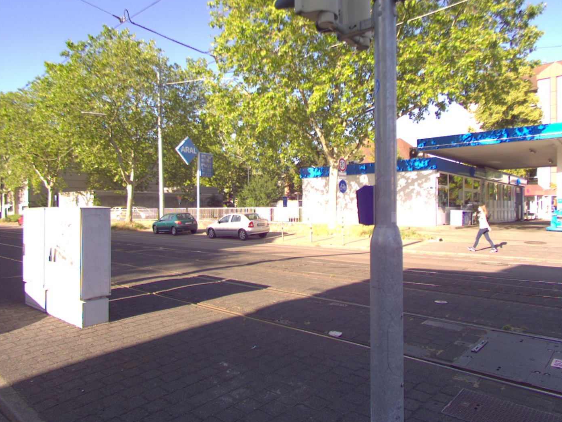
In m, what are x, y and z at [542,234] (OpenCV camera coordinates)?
(12.21, 1.08, 18.81)

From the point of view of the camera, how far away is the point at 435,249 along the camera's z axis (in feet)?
49.9

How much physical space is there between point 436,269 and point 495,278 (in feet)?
4.83

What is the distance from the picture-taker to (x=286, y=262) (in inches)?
409

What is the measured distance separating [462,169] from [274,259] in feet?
63.3

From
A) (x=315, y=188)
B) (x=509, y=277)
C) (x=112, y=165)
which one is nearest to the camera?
(x=509, y=277)

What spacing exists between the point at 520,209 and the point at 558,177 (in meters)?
16.2

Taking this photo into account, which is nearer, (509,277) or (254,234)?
(509,277)

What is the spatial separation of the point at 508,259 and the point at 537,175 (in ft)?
169

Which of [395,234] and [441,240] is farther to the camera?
[395,234]

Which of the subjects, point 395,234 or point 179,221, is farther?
point 179,221

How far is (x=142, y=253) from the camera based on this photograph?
42.9ft

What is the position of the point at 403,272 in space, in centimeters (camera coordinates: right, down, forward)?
(264, 129, 872)

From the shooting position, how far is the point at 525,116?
48.1 meters

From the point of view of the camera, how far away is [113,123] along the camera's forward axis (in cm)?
2924

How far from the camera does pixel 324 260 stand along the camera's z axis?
10895mm

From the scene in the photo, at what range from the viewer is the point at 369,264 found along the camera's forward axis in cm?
991

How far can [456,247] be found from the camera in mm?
15682

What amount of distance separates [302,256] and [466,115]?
57925 millimetres

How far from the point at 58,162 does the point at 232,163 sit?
24.0 meters

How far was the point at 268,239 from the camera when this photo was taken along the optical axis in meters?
21.5

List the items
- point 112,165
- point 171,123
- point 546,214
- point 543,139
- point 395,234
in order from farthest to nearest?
point 546,214 > point 112,165 > point 171,123 > point 543,139 > point 395,234

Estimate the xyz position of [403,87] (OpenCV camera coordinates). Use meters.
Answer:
(0.59, -0.58, 1.92)
